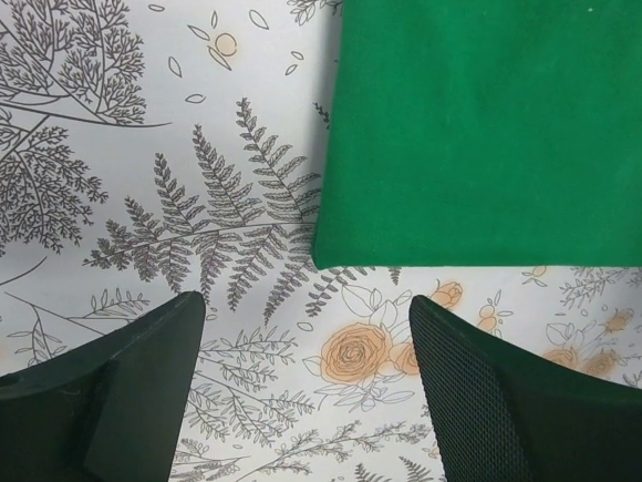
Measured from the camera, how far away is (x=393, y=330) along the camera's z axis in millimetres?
231

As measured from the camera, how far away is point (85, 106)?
0.481 feet

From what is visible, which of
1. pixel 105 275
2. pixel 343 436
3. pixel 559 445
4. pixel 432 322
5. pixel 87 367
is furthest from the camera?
pixel 343 436

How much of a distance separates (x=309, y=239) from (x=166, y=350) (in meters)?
0.094

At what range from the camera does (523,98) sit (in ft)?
0.589

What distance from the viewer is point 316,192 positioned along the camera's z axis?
185 millimetres

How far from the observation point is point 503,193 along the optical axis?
7.72 inches

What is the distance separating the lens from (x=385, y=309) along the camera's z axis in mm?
224

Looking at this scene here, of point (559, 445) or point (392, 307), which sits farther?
point (392, 307)

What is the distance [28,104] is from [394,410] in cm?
23.6

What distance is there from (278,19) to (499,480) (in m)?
0.150

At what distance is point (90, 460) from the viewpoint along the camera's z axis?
0.073 m

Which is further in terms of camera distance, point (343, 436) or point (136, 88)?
point (343, 436)

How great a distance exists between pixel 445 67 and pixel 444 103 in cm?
1.3

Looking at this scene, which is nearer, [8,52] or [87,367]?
[87,367]

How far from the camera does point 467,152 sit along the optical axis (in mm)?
183

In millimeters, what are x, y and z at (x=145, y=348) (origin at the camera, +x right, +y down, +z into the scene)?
(-41, 25, 98)

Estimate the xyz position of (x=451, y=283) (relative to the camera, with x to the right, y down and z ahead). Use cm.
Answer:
(6.8, 2.2, 22.8)

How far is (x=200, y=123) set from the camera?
0.160m

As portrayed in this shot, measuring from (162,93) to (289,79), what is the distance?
0.152 ft

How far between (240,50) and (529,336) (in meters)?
0.229

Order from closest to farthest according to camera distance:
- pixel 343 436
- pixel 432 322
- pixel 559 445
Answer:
pixel 559 445
pixel 432 322
pixel 343 436

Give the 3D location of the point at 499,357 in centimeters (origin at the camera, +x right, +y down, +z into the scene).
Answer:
(3.7, 2.4, 9.0)
